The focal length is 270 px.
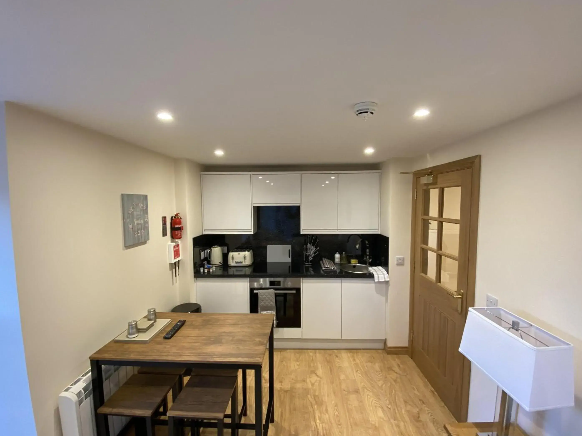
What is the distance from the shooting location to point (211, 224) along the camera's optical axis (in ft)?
11.1

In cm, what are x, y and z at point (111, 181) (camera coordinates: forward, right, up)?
(190, -127, 26)

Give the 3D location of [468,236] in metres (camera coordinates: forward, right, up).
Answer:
(1.94, 1.30, -0.14)

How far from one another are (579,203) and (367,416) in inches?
83.6

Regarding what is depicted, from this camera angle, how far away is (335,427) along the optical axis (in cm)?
211

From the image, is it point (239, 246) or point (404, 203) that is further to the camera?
point (239, 246)

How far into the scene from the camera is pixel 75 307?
1.55m

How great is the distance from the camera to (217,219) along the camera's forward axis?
3.38 meters

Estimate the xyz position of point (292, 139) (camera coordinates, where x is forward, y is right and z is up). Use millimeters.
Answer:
(2019, 8, 591)

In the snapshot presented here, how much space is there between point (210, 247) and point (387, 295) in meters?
2.34

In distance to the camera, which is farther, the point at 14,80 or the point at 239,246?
the point at 239,246

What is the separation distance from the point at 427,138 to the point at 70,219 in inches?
96.3

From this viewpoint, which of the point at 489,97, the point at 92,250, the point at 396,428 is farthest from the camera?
the point at 396,428

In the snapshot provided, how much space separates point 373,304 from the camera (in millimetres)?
3150

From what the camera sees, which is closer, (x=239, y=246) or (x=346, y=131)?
(x=346, y=131)

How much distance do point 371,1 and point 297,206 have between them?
309 centimetres

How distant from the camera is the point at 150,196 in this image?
242cm

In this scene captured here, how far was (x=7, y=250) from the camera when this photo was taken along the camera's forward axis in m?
1.22

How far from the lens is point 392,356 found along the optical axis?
3.09 m

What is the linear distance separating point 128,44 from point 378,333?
341 centimetres

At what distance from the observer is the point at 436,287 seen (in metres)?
2.42

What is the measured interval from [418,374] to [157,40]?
3383mm

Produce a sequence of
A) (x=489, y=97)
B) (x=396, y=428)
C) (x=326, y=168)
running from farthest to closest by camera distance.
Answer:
(x=326, y=168), (x=396, y=428), (x=489, y=97)
